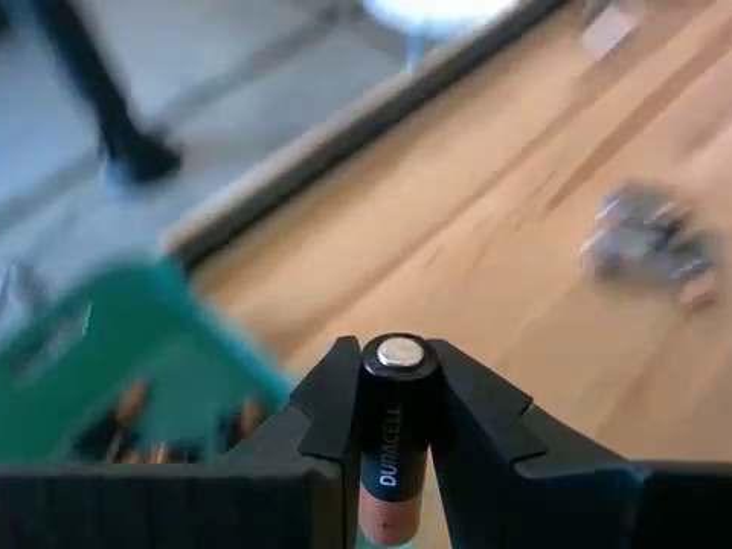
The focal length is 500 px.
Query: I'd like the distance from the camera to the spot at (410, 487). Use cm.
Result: approx. 9.2 centimetres
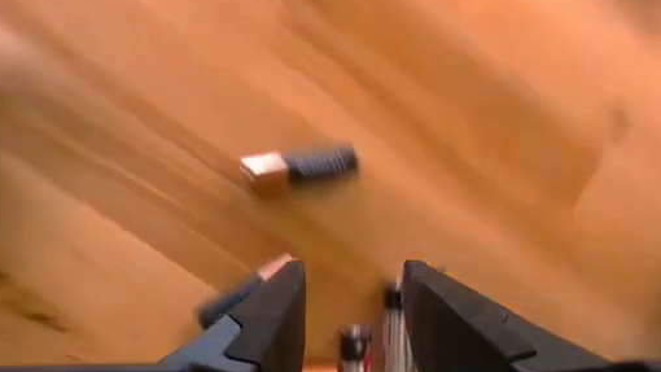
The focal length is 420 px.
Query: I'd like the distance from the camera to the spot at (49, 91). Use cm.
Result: approx. 18.2 centimetres
